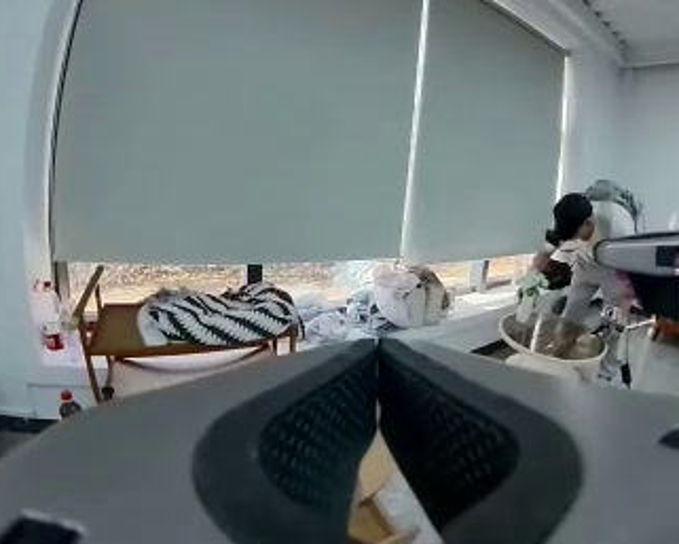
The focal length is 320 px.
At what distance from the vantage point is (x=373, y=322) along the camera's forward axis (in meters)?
1.732

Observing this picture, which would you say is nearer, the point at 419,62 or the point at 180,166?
the point at 180,166

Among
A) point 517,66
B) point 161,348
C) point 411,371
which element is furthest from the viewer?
point 517,66

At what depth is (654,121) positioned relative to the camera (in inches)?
80.76

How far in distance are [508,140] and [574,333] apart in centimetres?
137.3

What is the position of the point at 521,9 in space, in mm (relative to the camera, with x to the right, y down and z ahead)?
(1292, -1810, 1531)

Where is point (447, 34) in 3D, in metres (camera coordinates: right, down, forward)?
(0.637, -1.400, 1.487)

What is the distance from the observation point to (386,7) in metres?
1.297

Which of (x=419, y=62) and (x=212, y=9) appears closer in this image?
(x=212, y=9)

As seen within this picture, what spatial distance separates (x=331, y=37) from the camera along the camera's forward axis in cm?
126.5

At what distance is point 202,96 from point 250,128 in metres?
0.251

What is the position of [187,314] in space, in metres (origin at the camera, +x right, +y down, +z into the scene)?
(-0.482, 0.148, 1.012)

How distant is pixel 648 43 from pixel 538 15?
1651 mm

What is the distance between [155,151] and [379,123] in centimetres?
108.3

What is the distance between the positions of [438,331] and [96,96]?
2072mm

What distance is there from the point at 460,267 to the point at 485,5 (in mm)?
1947

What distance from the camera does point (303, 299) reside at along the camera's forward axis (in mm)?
1787

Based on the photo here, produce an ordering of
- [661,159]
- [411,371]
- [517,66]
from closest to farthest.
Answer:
[411,371] < [517,66] < [661,159]

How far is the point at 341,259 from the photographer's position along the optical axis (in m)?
1.700

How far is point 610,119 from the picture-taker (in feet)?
7.394

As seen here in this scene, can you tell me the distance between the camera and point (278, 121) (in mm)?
1332

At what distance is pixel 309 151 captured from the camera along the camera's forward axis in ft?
4.720

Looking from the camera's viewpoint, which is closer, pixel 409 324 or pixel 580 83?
pixel 409 324
